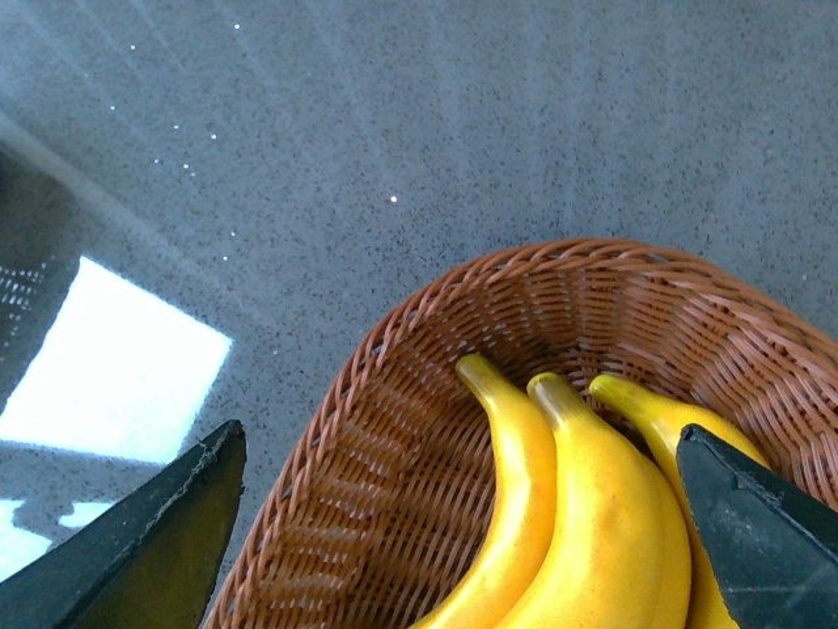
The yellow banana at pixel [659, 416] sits 17.0 centimetres from the gripper's fingertips.
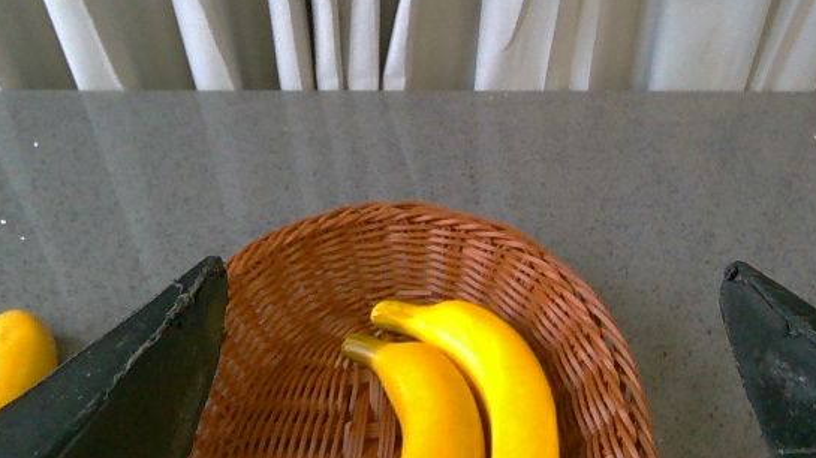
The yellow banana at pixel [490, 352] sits 23.4 centimetres from the gripper's fingertips.
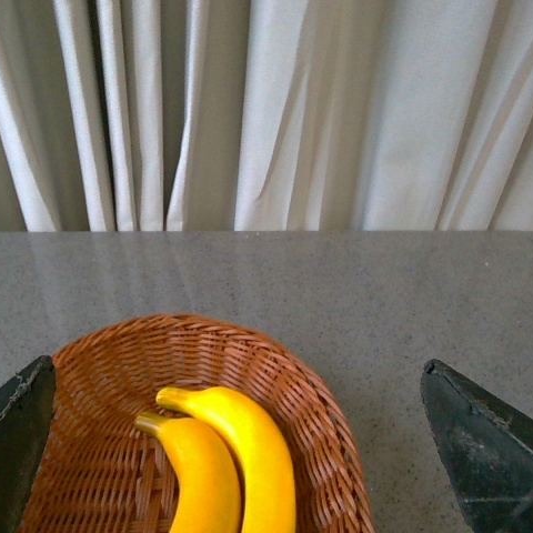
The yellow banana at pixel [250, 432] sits 22.8 centimetres from the gripper's fingertips.
